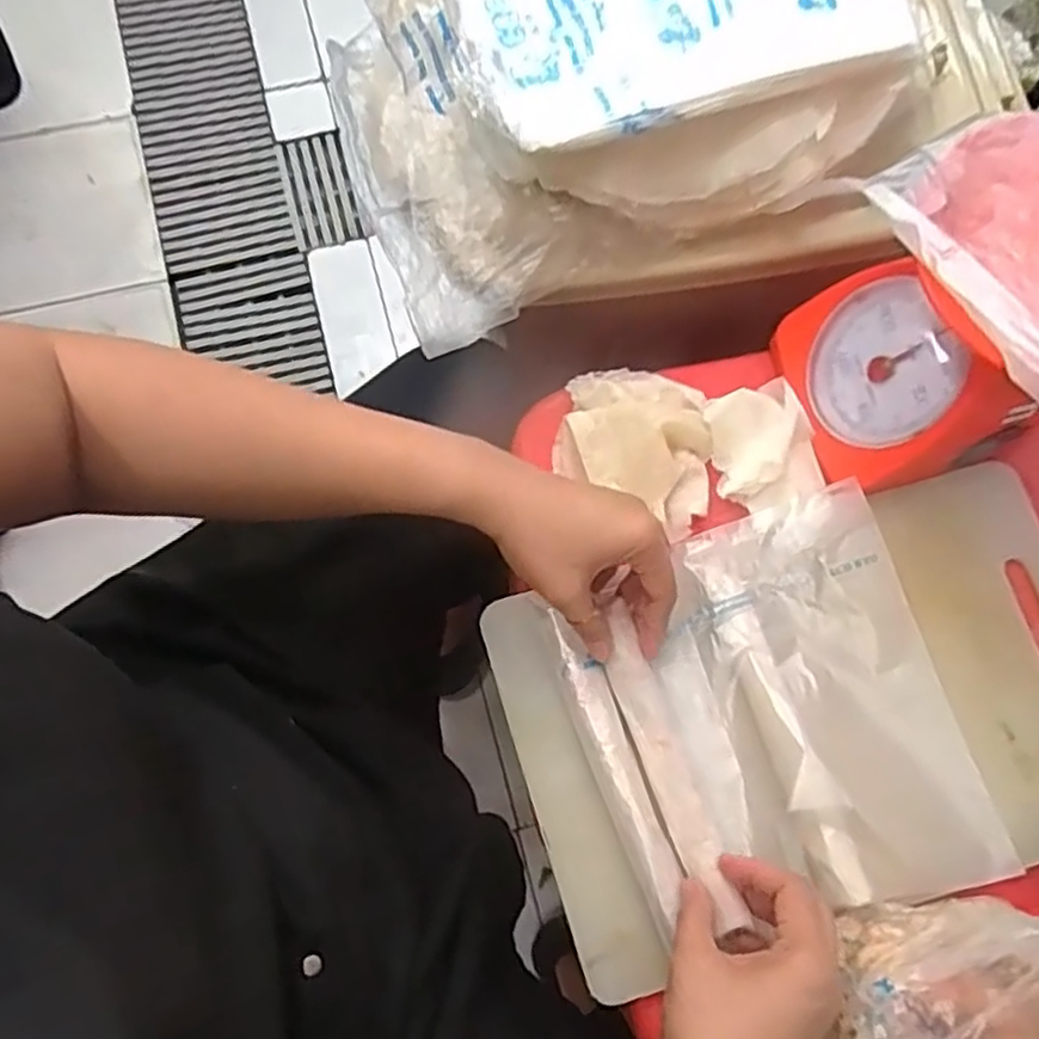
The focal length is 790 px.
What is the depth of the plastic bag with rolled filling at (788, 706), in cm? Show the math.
Endpoints: (757, 513), (915, 901)
True size ≈ 26.1 cm
Apparent size = sqrt((915 - 757)^2 + (901 - 513)^2) = 419 px
Depth = focal length * true size / apparent size = 790 * 26.1 / 419 = 49.2 cm
